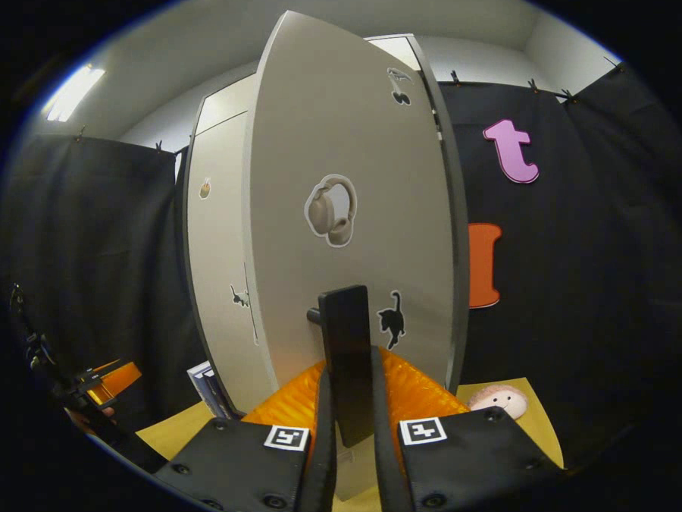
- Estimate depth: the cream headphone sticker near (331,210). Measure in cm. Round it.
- 15 cm or so.
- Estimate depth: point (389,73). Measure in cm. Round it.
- 21 cm or so.
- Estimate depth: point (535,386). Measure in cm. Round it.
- 62 cm or so.
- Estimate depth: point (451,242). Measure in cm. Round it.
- 28 cm or so.
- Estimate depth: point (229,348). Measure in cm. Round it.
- 46 cm or so.
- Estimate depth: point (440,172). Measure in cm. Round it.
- 27 cm or so.
